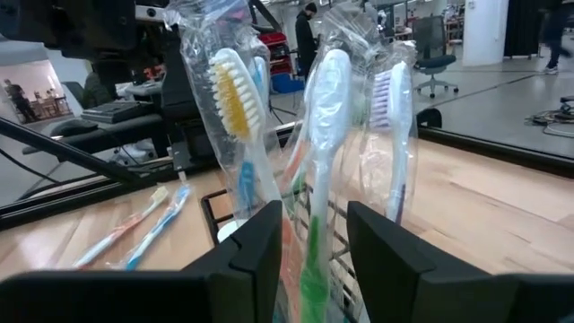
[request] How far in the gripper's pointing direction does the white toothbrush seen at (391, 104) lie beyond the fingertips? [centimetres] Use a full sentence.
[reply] The approach-axis offset between the TCP and the white toothbrush seen at (391, 104) is 3.1 centimetres.
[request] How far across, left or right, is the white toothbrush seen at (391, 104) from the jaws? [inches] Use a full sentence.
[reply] Measured sideways from the fingers, the position of the white toothbrush seen at (391, 104) is 1.4 inches to the right.
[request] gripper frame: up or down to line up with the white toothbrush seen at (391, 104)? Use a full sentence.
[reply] In the end effector's frame, pointing straight at the white toothbrush seen at (391, 104) requires the gripper to move up.
